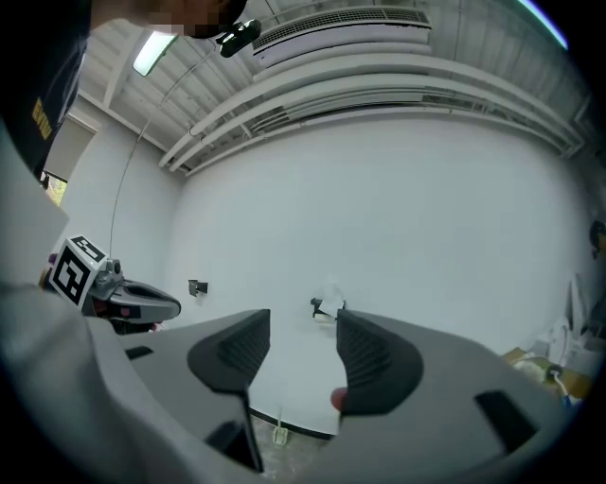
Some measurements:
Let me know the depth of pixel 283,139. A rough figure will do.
Estimated at 46 inches.
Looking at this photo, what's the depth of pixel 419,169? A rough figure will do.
I'd say 27 inches.
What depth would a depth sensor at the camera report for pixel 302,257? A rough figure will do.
About 33 inches from the camera.
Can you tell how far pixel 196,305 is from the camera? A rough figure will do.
Its depth is about 42 inches.
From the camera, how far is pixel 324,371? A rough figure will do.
Roughly 24 inches.
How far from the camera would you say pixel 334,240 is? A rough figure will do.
Close to 31 inches.
